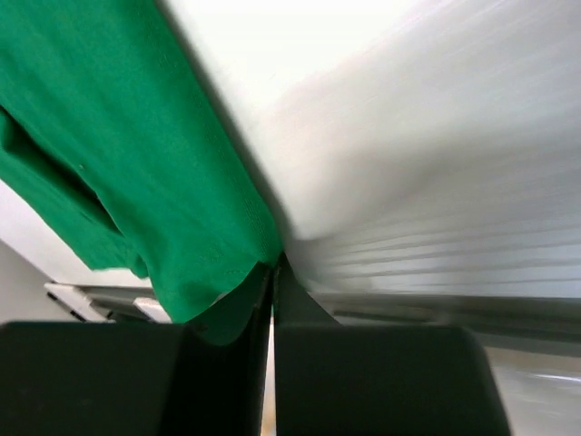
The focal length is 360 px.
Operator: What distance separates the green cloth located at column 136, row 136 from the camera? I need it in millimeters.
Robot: 121 mm
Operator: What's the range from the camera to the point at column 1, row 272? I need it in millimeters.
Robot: 612 mm
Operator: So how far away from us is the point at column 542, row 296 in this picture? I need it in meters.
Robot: 0.092 m
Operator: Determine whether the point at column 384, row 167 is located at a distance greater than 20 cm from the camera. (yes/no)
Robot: no
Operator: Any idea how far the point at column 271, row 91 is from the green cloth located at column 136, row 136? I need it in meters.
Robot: 0.059 m
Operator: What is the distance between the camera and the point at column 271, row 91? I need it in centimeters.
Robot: 8.7 cm
